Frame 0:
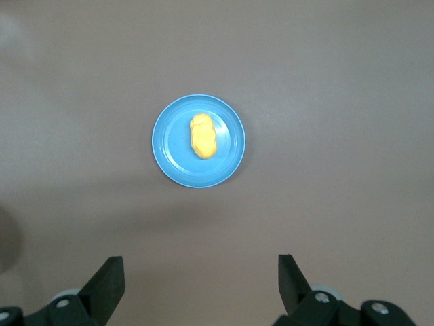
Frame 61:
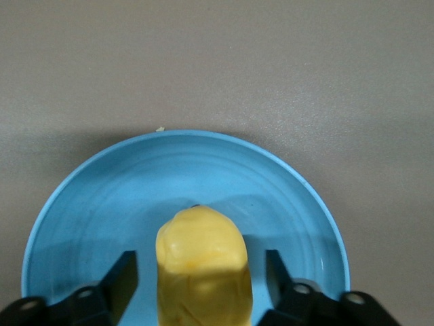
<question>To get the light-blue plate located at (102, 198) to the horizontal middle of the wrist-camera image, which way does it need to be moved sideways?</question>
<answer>right</answer>
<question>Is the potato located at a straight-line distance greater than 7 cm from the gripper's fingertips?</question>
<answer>no</answer>
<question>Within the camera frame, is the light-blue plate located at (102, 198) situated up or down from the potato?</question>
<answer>up</answer>
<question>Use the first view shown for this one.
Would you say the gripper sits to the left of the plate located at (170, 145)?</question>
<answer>no</answer>
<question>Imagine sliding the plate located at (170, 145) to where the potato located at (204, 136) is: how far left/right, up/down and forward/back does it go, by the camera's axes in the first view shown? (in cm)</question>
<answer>right: 7.6 cm, up: 1.5 cm, back: 5.1 cm</answer>
